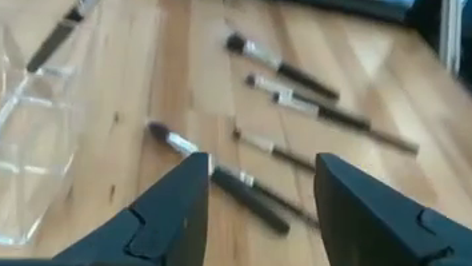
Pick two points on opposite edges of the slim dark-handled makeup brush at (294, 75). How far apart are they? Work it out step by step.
Actual span: about 13.5 cm
Edge pixels: (228, 39), (337, 98)
Span in pixels = sqrt((337 - 228)^2 + (98 - 39)^2) = 124 px
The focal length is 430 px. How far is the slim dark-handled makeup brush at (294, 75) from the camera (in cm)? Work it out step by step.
Distance from the camera = focal length * actual span / span in pixels = 430 * 13.5 / 124 = 46.8 cm
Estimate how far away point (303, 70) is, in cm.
48.9
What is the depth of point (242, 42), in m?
0.49
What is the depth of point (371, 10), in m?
0.66
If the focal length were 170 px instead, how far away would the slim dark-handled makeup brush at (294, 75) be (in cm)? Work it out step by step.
Distance from the camera = focal length * actual span / span in pixels = 170 * 13.5 / 124 = 18.5 cm
